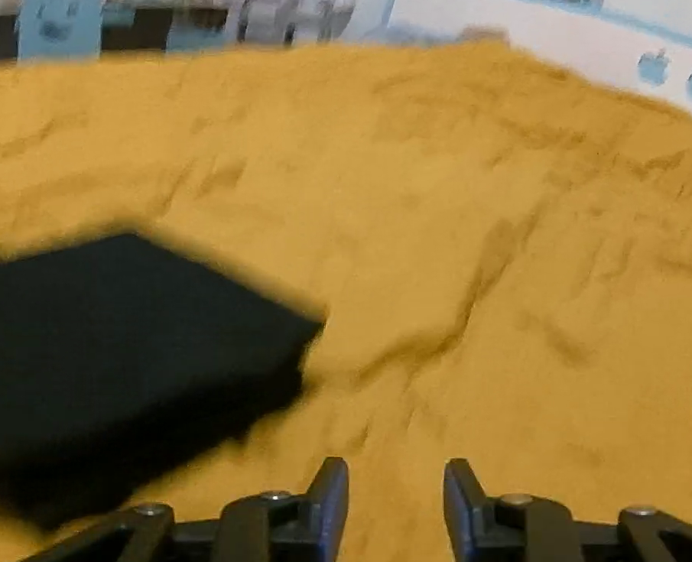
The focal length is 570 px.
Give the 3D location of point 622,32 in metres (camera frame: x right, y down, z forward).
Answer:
(0.822, -0.790, 1.498)

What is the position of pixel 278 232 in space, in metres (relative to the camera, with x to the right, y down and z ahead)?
(-0.054, -0.039, 0.456)

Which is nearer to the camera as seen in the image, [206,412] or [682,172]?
[206,412]

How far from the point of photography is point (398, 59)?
53.28 inches

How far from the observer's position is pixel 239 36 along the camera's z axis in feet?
6.56

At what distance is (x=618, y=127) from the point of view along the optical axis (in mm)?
1124

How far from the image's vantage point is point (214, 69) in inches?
44.00

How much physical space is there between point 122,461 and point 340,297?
186 mm

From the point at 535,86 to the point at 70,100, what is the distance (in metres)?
1.03

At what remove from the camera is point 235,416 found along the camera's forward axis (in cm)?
25.0

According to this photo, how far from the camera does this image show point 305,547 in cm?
8.5

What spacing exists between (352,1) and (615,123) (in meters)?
1.37

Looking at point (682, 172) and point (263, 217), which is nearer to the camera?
point (263, 217)

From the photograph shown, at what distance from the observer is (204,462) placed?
23.2 cm

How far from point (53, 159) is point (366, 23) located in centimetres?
178.7

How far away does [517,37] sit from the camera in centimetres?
173.3

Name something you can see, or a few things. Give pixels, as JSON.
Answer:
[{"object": "pants", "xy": [72, 356]}]

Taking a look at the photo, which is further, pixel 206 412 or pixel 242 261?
pixel 242 261
